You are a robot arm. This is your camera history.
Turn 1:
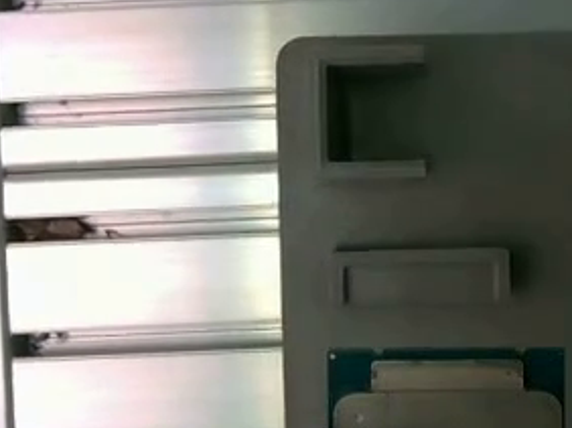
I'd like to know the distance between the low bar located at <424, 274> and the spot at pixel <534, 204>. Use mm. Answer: 45
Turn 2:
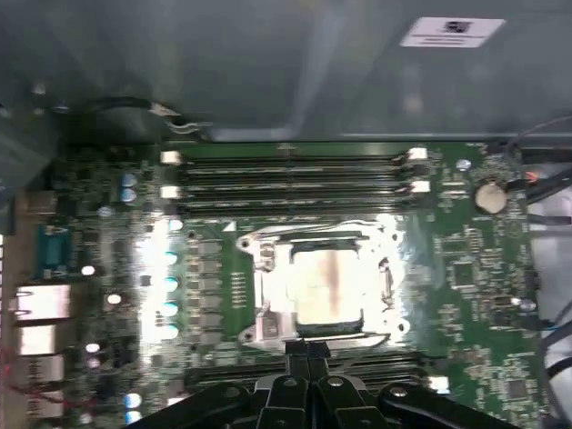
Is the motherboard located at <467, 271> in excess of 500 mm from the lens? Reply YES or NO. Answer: NO.
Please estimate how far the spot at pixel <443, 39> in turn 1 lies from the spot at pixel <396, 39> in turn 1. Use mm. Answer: 16
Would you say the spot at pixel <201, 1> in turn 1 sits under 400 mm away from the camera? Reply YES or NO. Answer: YES.
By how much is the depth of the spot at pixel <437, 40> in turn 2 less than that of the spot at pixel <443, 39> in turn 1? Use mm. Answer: 129
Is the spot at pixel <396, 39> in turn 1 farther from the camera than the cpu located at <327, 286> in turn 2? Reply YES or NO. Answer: YES.
